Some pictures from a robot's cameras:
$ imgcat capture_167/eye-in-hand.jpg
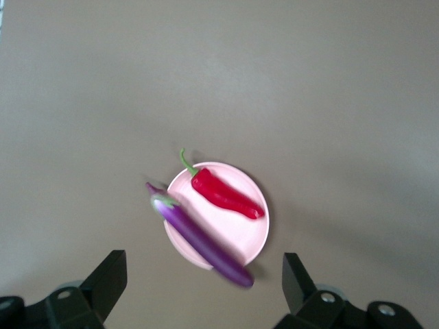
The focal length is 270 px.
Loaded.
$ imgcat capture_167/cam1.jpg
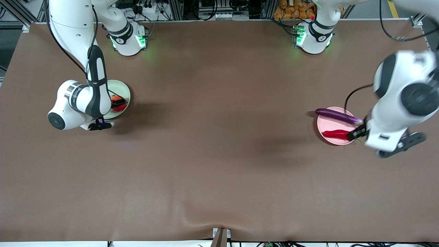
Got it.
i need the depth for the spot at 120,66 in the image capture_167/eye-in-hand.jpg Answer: 50.8 cm
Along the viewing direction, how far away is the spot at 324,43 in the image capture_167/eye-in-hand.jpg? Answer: 40.0 cm
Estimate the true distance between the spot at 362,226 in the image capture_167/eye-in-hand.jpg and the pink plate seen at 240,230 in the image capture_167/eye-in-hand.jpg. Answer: 19.9 cm
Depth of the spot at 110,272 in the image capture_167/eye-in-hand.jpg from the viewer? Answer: 12.9 cm
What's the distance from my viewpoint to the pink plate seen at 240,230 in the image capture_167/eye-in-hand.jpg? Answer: 47.7 cm
